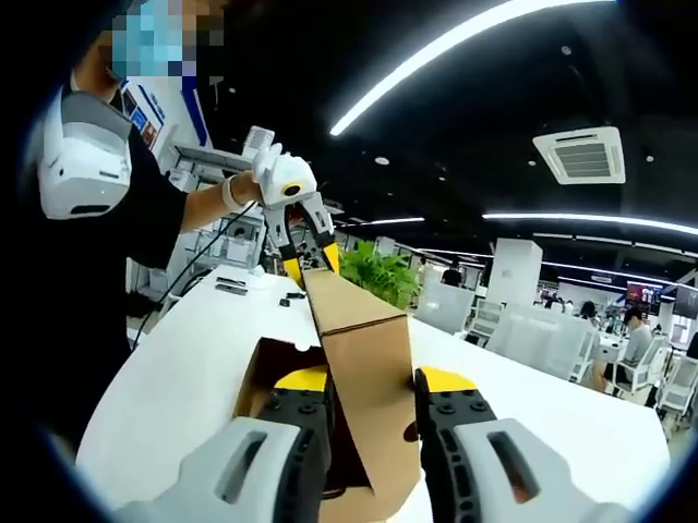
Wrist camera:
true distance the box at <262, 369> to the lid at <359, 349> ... 36 cm
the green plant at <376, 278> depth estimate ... 80 cm
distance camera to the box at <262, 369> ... 36 cm
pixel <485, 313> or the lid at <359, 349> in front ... the lid at <359, 349>
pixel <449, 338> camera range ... 102 cm
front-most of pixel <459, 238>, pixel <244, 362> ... pixel <244, 362>
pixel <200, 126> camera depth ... 220 cm
